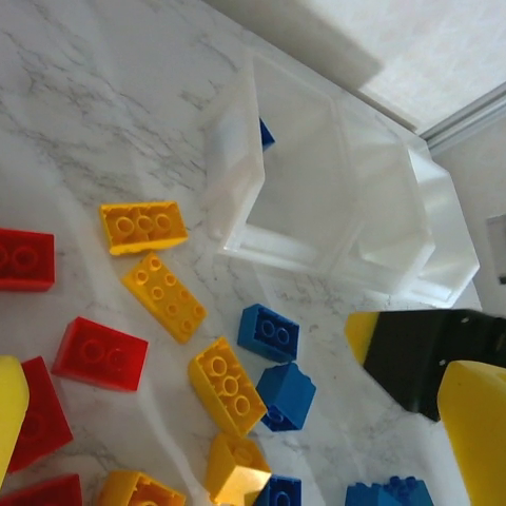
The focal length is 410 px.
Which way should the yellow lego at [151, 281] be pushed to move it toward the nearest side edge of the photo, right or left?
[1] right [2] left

2

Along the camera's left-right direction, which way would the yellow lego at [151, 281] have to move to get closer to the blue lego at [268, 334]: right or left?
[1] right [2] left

1

